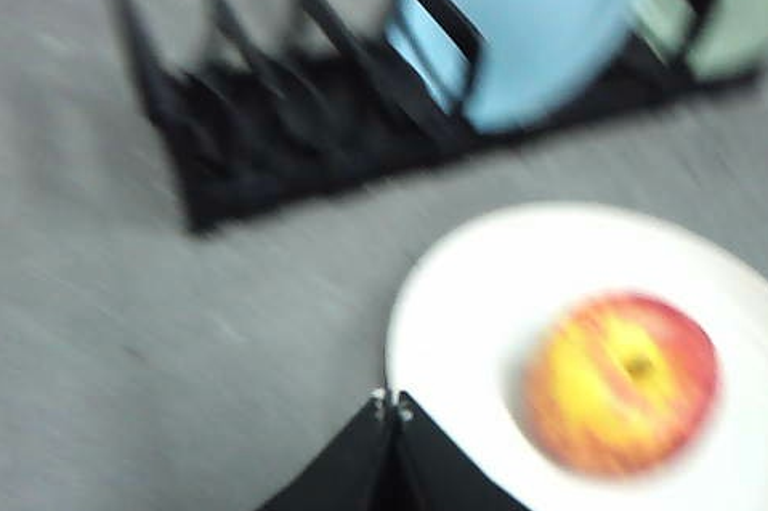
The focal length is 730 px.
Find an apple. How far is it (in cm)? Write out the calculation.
Location: (624, 372)
Endpoints: (552, 453), (688, 317)
Size in the image = √((688 - 552)² + (453 - 317)²) = 192 px
Real size ≈ 7.6 cm
Distance = focal length · real size / size in the image = 730 · 7.6 / 192 = 28.9 cm
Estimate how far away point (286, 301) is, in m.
0.36
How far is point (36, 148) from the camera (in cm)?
42.6
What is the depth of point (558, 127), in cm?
46.5
